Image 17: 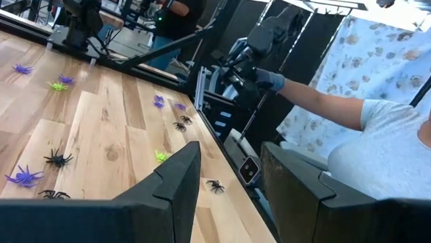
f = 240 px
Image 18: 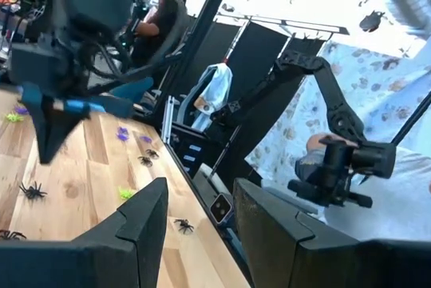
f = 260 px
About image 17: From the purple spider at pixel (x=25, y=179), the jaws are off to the right as seen in the photo.
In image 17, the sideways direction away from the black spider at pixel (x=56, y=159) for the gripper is right.
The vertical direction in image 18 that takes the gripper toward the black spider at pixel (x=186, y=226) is down.
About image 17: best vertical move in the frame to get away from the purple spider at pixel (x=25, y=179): up
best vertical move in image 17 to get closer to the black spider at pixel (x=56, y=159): down
